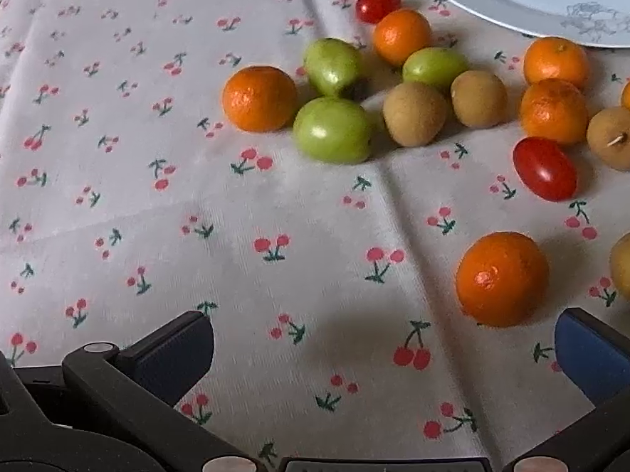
1. If a robot used the brown fruit at (617, 133)'s position as its estimate of where the orange at (502, 274) is, which way would that estimate be off in the image, left or right?
Right.
2. If the orange at (502, 274) tows the brown fruit at (617, 133) behind it, which way is the pair heading in the image, left or right?
Left.
